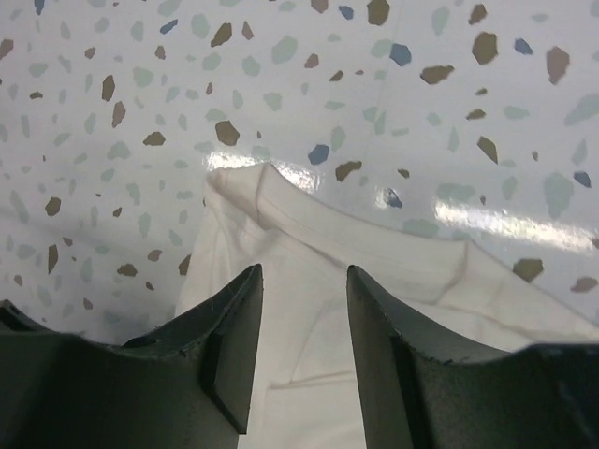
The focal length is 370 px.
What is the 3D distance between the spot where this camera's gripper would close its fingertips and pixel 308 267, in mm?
108

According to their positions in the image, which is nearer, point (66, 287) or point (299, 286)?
point (299, 286)

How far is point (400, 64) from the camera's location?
0.765 ft

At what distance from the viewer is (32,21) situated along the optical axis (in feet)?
1.008

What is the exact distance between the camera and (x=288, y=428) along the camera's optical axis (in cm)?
26.8

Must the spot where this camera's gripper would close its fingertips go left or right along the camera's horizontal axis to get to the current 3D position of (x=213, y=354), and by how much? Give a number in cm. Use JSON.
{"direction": "left", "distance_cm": 1.7}

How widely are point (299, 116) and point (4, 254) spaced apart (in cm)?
30.0

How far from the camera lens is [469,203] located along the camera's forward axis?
22.8 centimetres

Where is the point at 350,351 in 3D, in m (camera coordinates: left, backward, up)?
(-0.030, -0.252, -0.083)

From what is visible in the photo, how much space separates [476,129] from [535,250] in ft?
0.266

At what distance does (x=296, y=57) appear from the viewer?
25.0cm

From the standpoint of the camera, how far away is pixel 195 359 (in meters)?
0.061

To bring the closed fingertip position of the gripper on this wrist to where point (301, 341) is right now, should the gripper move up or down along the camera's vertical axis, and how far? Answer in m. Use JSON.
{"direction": "down", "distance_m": 0.061}

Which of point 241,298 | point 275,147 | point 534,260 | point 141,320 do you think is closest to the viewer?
point 241,298

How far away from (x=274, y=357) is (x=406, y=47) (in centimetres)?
22.9

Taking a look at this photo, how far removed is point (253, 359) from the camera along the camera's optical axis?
0.124 metres

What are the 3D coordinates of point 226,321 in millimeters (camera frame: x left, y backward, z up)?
(19, -88, -22)

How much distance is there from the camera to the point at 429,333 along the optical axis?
0.079 metres

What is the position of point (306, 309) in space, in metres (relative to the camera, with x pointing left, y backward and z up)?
(0.000, -0.259, -0.055)

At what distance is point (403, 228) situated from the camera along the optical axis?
239 mm

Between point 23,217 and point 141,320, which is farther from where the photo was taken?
point 23,217

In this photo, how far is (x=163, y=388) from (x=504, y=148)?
231 millimetres

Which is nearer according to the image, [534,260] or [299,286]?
[534,260]

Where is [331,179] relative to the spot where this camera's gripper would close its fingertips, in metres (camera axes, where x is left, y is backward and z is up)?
(-0.018, -0.100, 0.052)

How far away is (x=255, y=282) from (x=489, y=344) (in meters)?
0.175

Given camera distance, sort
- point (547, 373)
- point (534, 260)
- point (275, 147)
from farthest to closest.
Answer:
1. point (275, 147)
2. point (534, 260)
3. point (547, 373)

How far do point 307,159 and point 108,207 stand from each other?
0.562 ft
